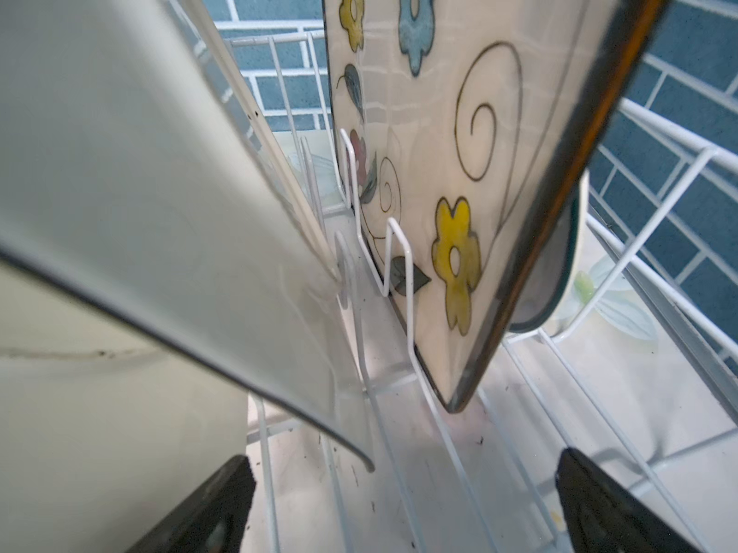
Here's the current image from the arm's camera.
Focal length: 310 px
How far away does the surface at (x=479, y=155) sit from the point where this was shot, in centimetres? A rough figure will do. approx. 9 cm
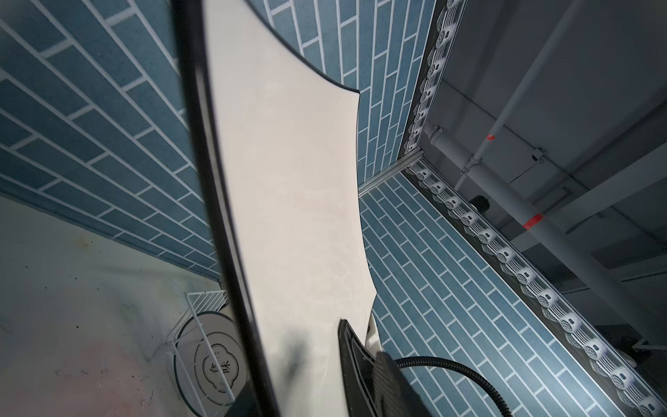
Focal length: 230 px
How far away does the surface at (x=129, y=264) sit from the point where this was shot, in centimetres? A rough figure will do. approx. 48 cm
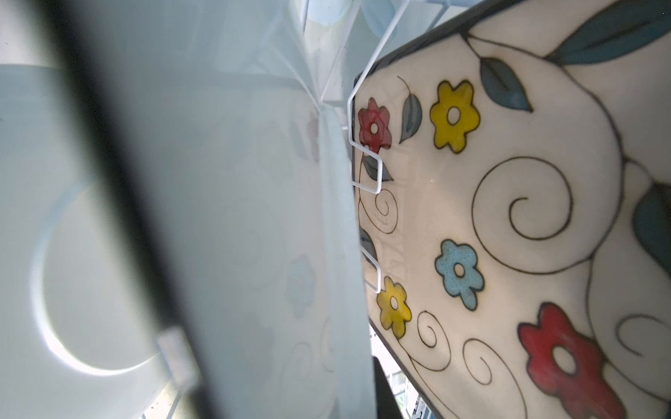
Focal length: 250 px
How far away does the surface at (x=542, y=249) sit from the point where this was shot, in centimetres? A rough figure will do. approx. 10 cm
